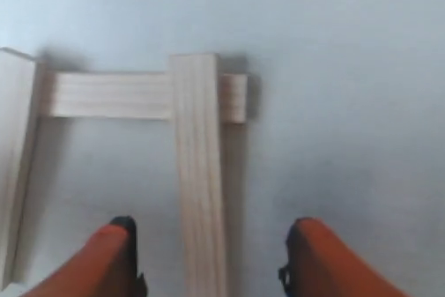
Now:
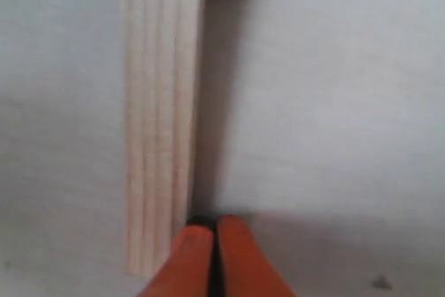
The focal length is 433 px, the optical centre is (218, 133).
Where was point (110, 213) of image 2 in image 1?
[165, 279]
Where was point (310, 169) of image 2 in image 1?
hidden
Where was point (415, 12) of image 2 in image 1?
[345, 133]
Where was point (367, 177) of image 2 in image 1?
hidden
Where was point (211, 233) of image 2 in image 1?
on the gripper
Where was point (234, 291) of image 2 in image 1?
on the gripper
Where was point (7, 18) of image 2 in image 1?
[94, 157]
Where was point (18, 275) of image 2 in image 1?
out of view
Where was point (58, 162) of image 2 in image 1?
hidden
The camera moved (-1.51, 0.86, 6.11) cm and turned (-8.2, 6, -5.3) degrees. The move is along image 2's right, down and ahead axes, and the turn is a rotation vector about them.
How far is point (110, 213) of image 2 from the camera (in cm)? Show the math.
Same point in image 1: (165, 279)
Lens distortion: small
With the camera's turn undone = (165, 279) rotated by (8.2, -6, 5.3) degrees = (111, 207)
Parallax in y = 207 - 213 = -6 px, too small to triangulate
Depth: about 13.1 cm
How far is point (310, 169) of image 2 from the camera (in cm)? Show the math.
Same point in image 1: hidden, so can't triangulate
Depth: about 11.7 cm
